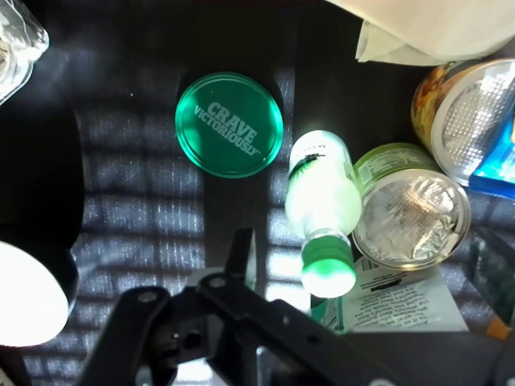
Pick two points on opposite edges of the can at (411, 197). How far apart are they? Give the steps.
Actual span ≈ 9.7 cm
Edges: (410, 270), (413, 145)
Apparent span = √((413 − 410)² + (270 − 145)²) = 125 px
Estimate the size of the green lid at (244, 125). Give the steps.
Actual span ≈ 8.7 cm
Edges: (176, 125), (282, 125)
Apparent span = 282 − 176 = 106 px
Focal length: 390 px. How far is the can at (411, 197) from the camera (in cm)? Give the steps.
Distance = focal length × actual span / apparent span = 390 × 9.7 / 125 = 30.3 cm
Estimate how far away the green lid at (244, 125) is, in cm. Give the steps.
Distance = focal length × actual span / apparent span = 390 × 8.7 / 106 = 32.0 cm
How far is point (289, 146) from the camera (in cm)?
33.0
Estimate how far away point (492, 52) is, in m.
0.249
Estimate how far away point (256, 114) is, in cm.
31.3
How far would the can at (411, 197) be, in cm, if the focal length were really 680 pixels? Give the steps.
Distance = focal length × actual span / apparent span = 680 × 9.7 / 125 = 52.8 cm
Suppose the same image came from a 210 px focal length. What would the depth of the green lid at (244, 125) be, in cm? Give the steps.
Distance = focal length × actual span / apparent span = 210 × 8.7 / 106 = 17.2 cm
